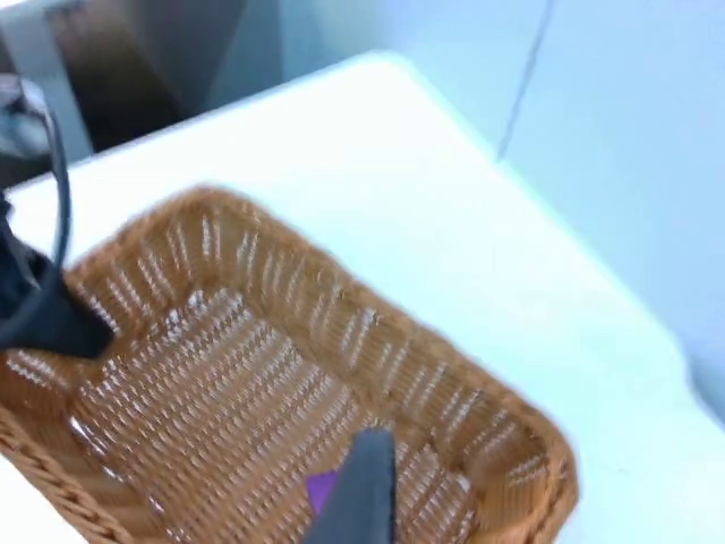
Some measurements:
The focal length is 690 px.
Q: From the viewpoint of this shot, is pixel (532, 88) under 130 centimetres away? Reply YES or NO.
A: YES
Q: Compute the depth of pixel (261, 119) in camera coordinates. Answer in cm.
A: Roughly 77.2 centimetres.
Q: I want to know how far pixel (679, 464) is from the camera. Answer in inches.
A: 22.8 inches, roughly.
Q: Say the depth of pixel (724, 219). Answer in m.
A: Around 0.560 metres.
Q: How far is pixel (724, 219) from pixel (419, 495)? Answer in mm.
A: I get 328 millimetres.
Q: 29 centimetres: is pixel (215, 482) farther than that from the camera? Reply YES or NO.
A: YES
